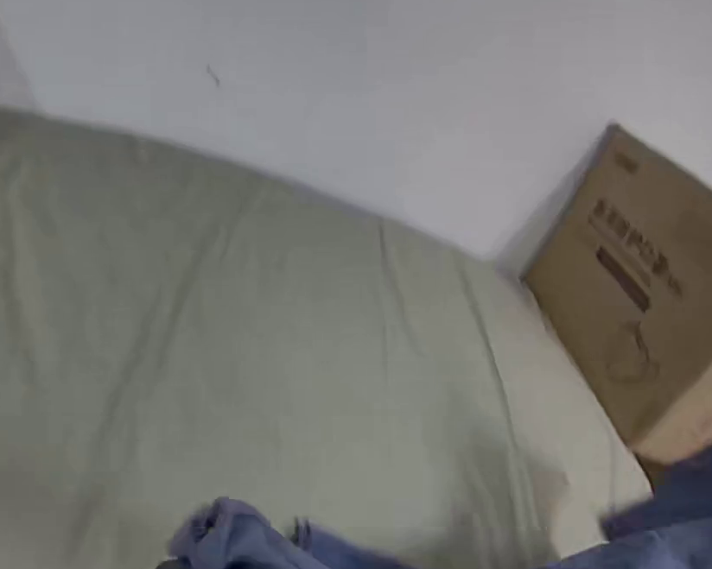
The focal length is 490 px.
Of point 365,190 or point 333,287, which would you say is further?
point 365,190

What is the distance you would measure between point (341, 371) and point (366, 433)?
0.301 feet

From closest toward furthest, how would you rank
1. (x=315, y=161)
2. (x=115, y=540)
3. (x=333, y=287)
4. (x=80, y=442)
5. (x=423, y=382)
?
(x=115, y=540)
(x=80, y=442)
(x=423, y=382)
(x=333, y=287)
(x=315, y=161)

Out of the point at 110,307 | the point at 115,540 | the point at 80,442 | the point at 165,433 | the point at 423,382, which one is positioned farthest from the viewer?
the point at 423,382

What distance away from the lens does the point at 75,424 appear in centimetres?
34.7

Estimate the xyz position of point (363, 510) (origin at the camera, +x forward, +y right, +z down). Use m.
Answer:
(0.432, 0.015, 0.209)

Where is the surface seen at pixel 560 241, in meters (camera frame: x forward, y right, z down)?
(1.273, 0.549, -0.125)

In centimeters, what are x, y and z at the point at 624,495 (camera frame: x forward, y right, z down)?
(72.1, 47.5, 31.8)

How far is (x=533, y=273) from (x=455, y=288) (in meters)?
0.430

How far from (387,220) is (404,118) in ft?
0.778

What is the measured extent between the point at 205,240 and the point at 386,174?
22.29 inches

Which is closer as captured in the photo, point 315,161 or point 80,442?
point 80,442

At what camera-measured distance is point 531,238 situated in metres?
1.322

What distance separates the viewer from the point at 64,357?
1.306 feet

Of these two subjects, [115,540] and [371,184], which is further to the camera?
[371,184]

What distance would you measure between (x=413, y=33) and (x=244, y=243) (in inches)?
23.94

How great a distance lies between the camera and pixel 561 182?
1246 mm

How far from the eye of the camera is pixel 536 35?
40.29 inches

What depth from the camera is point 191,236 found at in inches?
27.09

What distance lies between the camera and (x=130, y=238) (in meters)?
0.611

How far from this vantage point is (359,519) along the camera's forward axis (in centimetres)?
42.3

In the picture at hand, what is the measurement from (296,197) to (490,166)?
0.494 m

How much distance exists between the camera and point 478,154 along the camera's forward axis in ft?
3.808
